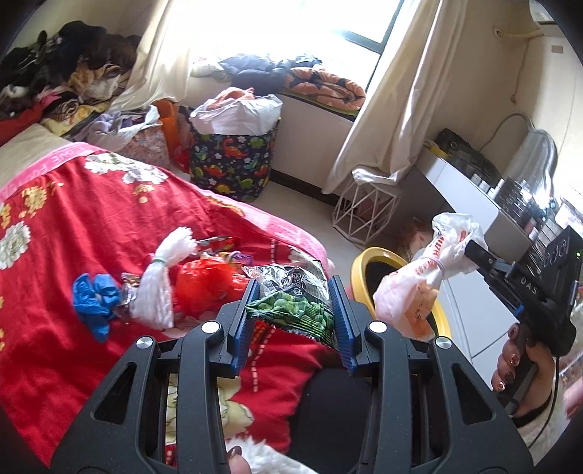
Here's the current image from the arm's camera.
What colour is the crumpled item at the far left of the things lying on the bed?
It is blue.
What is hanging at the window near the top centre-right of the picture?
It is a pale curtain.
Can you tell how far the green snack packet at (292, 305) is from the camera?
Approximately 9.6 cm.
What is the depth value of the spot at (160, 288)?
Approximately 20.3 cm.
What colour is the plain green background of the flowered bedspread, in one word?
Red
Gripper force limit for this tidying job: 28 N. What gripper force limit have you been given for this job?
My gripper force limit for this job is 28 N.
